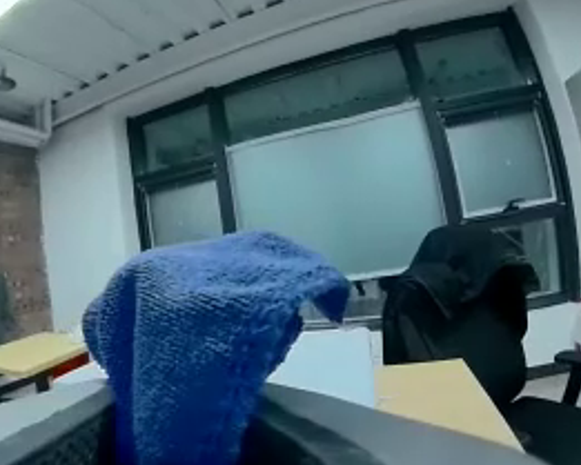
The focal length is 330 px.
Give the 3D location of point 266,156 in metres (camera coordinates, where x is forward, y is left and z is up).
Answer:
(2.949, 0.197, 0.661)

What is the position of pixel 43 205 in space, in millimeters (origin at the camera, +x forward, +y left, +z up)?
(3011, 2670, 285)

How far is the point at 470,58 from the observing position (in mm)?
2662

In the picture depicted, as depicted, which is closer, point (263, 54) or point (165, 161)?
point (263, 54)

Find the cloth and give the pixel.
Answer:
(190,406)

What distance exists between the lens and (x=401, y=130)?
2.75 m

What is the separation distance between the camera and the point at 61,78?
8.073ft

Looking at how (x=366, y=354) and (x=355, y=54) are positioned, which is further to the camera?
(x=355, y=54)

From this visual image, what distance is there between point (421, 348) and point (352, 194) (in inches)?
72.95

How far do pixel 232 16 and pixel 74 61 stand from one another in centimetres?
142.6

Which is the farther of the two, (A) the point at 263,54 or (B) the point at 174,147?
(B) the point at 174,147

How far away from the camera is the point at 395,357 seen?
3.704ft

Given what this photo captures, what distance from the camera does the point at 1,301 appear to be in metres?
2.20

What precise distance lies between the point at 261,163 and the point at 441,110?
4.994ft

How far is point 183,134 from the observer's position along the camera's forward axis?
3120mm

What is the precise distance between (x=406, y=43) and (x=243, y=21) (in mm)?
1346

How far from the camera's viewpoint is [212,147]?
3.03 m

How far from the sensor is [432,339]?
1134 millimetres
